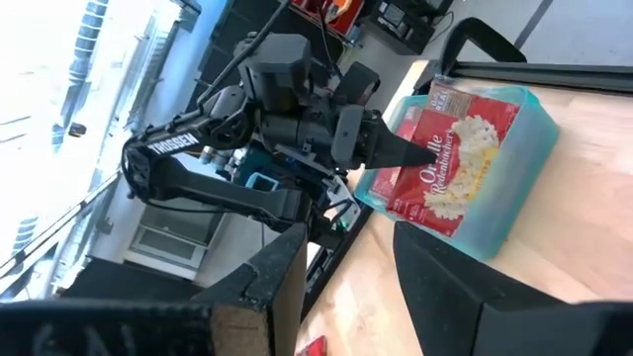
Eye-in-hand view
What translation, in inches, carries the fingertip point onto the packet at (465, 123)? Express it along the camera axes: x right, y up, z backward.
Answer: (6.1, 3.2, -9.7)
